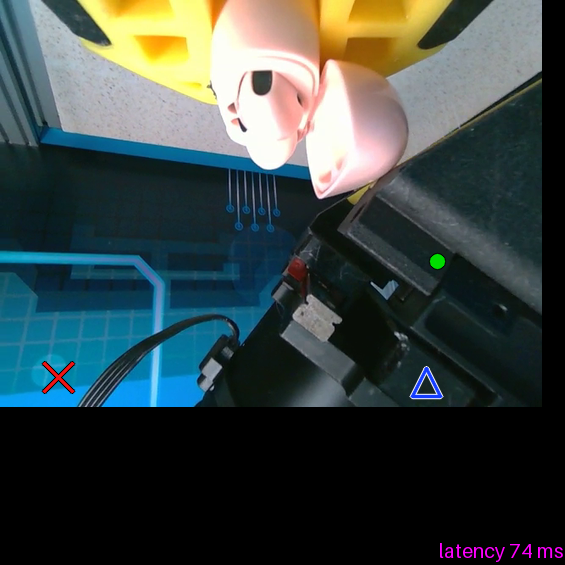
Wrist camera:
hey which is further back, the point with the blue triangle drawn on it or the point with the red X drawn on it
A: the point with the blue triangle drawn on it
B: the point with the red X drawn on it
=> B
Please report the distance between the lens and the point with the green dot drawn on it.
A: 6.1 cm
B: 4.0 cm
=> A
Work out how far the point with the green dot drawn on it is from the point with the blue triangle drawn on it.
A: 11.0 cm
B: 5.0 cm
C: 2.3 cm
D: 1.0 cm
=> C
